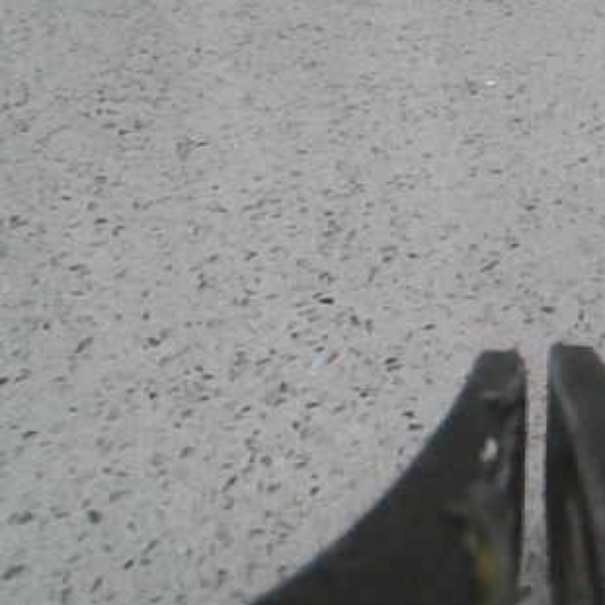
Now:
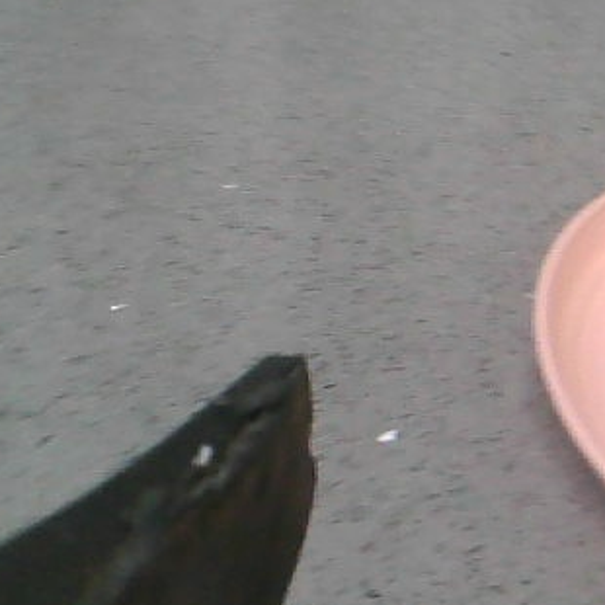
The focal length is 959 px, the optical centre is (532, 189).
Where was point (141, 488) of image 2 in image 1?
on the gripper
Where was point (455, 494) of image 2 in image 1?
out of view
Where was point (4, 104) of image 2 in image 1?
out of view
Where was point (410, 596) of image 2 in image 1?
out of view
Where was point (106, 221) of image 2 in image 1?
out of view
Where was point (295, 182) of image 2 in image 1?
out of view
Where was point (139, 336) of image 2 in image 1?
out of view
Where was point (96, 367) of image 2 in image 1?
out of view
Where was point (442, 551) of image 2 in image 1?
out of view
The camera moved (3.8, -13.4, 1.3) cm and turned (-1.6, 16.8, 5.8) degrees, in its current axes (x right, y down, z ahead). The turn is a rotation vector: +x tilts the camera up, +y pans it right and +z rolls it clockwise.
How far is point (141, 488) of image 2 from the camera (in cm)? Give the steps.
Same point in image 1: it moves with the camera, so can't triangulate
Estimated depth: about 7.9 cm
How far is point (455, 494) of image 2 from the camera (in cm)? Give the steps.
Same point in image 1: out of view, so can't triangulate
Estimated depth: about 28.3 cm
